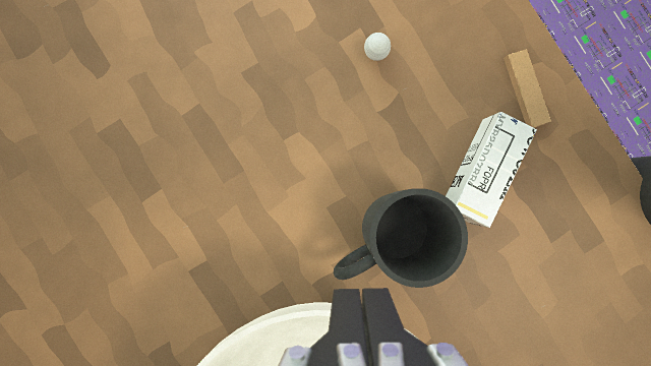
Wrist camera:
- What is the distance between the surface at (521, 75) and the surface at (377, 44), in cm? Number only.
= 15
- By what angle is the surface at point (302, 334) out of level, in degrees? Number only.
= 45
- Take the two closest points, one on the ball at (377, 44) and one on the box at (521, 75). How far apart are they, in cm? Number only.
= 12
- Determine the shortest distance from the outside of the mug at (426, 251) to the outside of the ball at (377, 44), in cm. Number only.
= 13
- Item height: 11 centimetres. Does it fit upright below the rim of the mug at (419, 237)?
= no
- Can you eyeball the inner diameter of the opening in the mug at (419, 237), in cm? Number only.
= 7
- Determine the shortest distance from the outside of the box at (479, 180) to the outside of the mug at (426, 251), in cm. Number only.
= 1
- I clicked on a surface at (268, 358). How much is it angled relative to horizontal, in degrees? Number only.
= 46
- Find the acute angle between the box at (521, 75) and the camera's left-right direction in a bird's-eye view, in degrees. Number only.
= 72
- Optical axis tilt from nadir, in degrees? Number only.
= 2
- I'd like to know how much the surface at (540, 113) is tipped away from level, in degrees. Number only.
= 0
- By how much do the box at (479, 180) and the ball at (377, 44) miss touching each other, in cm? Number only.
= 12
